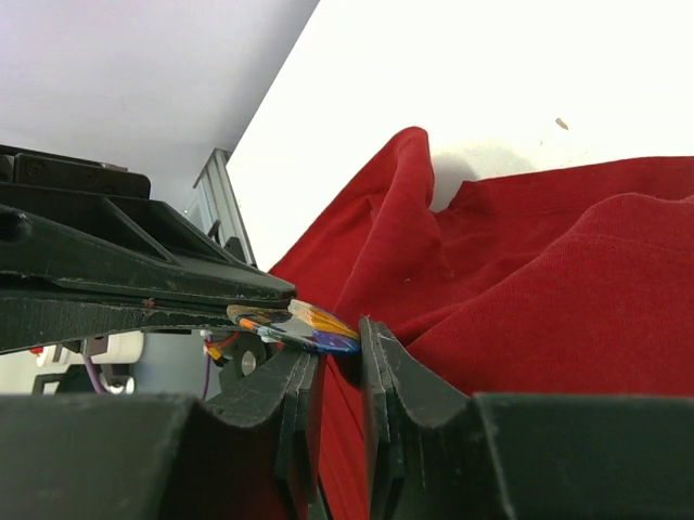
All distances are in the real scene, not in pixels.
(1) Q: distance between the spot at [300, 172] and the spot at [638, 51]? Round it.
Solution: 14 inches
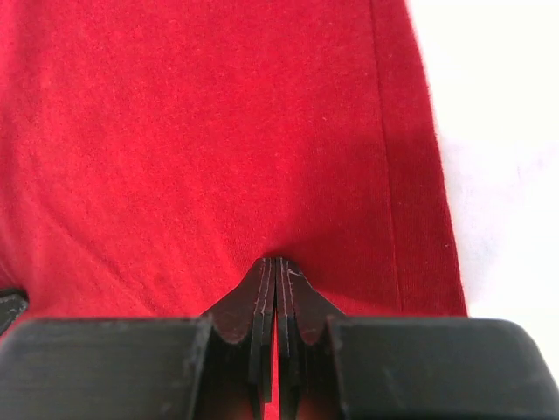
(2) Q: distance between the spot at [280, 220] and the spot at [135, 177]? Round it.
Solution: 3 inches
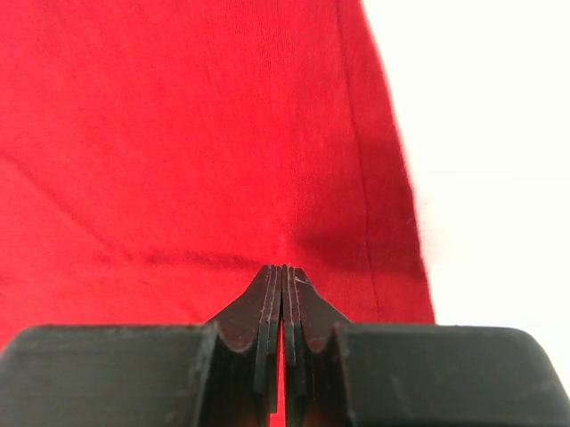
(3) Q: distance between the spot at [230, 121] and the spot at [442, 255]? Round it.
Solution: 4 inches
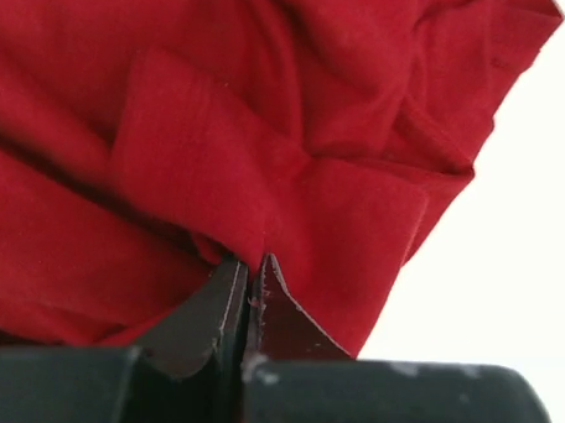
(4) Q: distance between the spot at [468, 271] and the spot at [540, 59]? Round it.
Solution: 4 inches
